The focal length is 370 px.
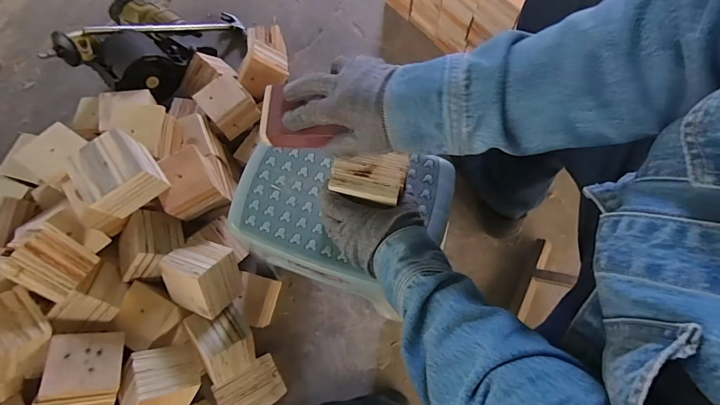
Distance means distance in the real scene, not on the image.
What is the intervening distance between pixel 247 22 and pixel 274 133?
2.508ft

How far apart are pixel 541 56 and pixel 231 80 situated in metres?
0.65

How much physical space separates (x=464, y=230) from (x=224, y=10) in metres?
0.89

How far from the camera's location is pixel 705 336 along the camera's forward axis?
171mm

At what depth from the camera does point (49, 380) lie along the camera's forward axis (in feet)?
1.78

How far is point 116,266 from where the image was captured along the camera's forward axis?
2.218ft

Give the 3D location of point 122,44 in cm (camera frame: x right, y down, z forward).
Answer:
(-51.6, -34.3, 81.2)

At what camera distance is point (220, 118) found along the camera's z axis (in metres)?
0.77

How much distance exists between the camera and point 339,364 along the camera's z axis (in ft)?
2.54

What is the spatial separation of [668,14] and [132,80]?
0.89m

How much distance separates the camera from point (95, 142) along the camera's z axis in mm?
578

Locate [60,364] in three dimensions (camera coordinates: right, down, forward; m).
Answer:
(-0.445, 0.241, 0.557)

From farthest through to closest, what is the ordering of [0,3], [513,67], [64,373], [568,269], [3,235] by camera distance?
[0,3], [568,269], [3,235], [64,373], [513,67]

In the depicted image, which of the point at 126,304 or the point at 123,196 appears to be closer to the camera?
the point at 123,196

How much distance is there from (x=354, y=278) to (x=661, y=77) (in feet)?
1.28

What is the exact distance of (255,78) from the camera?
84.7 cm

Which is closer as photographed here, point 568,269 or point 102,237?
point 102,237

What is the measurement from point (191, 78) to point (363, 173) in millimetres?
624

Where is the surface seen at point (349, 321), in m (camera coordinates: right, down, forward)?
(-0.021, 0.251, 0.792)

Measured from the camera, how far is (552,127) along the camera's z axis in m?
0.34

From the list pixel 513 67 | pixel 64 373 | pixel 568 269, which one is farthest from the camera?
pixel 568 269

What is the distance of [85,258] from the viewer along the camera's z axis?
1.954ft

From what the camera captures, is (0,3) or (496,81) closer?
(496,81)
